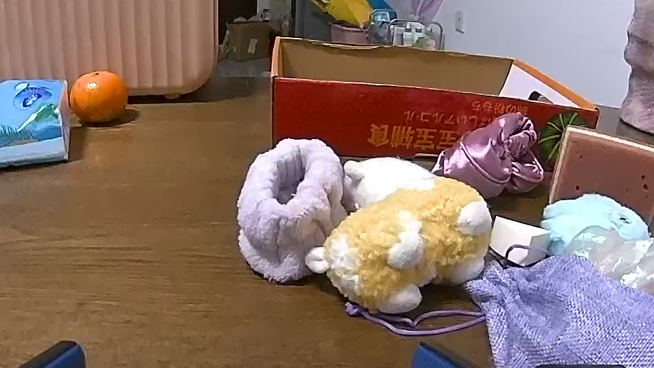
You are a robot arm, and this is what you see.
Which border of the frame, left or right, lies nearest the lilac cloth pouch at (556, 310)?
Right

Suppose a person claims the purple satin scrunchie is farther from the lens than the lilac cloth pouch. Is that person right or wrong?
Right

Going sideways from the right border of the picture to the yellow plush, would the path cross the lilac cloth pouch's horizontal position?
Yes

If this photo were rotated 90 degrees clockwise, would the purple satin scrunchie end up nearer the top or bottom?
Bottom

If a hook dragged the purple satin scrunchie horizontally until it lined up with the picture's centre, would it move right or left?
Left

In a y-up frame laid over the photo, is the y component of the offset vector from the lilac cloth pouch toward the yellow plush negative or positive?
Positive

